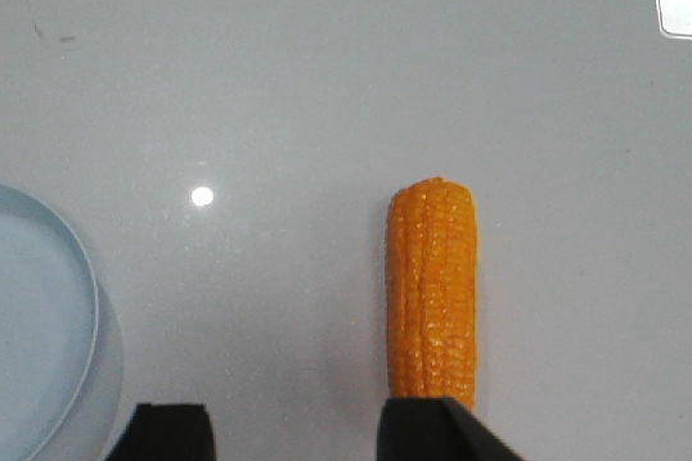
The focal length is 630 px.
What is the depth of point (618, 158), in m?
0.356
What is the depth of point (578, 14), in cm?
39.8
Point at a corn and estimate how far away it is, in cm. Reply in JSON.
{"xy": [431, 217], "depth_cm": 30.0}
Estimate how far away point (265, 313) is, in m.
0.330
